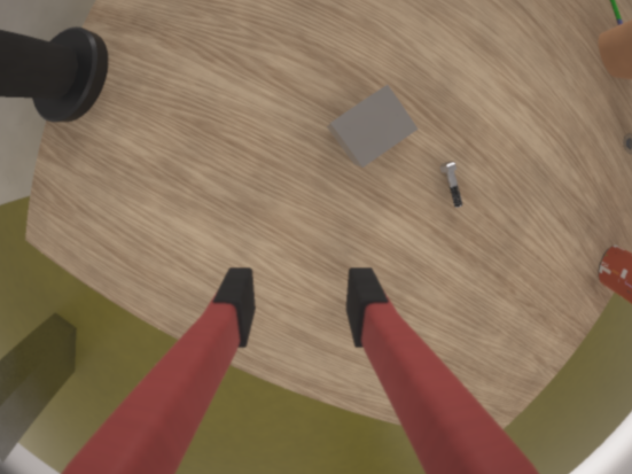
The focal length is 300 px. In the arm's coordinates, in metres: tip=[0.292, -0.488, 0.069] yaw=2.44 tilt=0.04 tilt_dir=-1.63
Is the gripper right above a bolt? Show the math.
Bolt: pixel (451, 180)
Spot straight below the gripper: (304, 211)
Gap right in the image ~ 0.114 m
Gap up in the image ~ 0.029 m
Image right, in the arm's axes = (cos(yaw), sin(yaw)) = (cos(2.44), sin(2.44)) = (-0.764, 0.645)
Image up, in the arm's axes = (-sin(yaw), cos(yaw)) = (-0.645, -0.764)
Move = gap right * image right + gap up * image up = 0.114 * (-0.764, 0.645) + 0.029 * (-0.645, -0.764) = (-0.106, 0.051) m
Goal = tip + move = (0.292, -0.488) + (-0.106, 0.051) = (0.186, -0.437) m
Length of the move = sqrt((-0.106)**2 + 0.051**2) = 0.118 m
Lined up (within 0.02 m)? 0.118 >= 0.02, so no
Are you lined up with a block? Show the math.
Block: pixel (372, 126)
Spot straight below the gripper: (304, 211)
Gap right in the image ~ 0.042 m
Gap up in the image ~ 0.063 m
Image right, in the arm's axes = (cos(yaw), sin(yaw)) = (cos(2.44), sin(2.44)) = (-0.764, 0.645)
Image up, in the arm's axes = (-sin(yaw), cos(yaw)) = (-0.645, -0.764)
Move = gap right * image right + gap up * image up = 0.042 * (-0.764, 0.645) + 0.063 * (-0.645, -0.764) = (-0.073, -0.021) m
Goal = tip + move = (0.292, -0.488) + (-0.073, -0.021) = (0.219, -0.509) m
Length of the move = sqrt((-0.073)**2 + (-0.021)**2) = 0.076 m
Lined up (within 0.02 m)? 0.076 >= 0.02, so no
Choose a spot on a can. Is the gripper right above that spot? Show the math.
Can: pixel (624, 281)
Spot straight below the gripper: (304, 211)
Gap right in the image ~ 0.361 m
Gap up in the image ~ -0.050 m
Image right, in the arm's axes = (cos(yaw), sin(yaw)) = (cos(2.44), sin(2.44)) = (-0.764, 0.645)
Image up, in the arm's axes = (-sin(yaw), cos(yaw)) = (-0.645, -0.764)
Move = gap right * image right + gap up * image up = 0.361 * (-0.764, 0.645) + (-0.050) * (-0.645, -0.764) = (-0.244, 0.271) m
Goal = tip + move = (0.292, -0.488) + (-0.244, 0.271) = (0.048, -0.217) m
Length of the move = sqrt((-0.244)**2 + 0.271**2) = 0.365 m
Lined up (within 0.02 m)? 0.365 >= 0.02, so no
